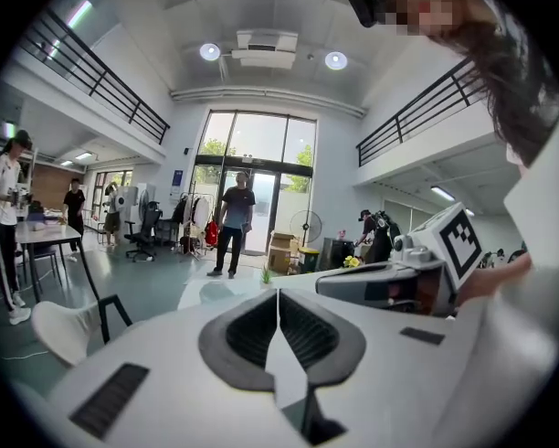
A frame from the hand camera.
Which one is less deep in the scene, point <350, 215> or point <395, 225>?
point <395, 225>

